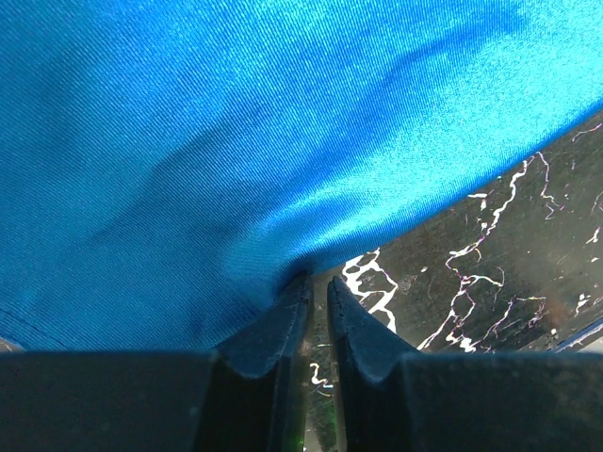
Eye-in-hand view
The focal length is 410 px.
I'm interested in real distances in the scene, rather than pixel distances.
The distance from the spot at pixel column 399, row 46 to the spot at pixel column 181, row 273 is 0.085 m.
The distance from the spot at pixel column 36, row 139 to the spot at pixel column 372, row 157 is 0.080 m.
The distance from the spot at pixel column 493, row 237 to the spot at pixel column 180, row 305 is 0.137 m.
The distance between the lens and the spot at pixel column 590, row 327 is 0.361 m.
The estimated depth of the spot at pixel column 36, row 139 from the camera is 0.086 m.
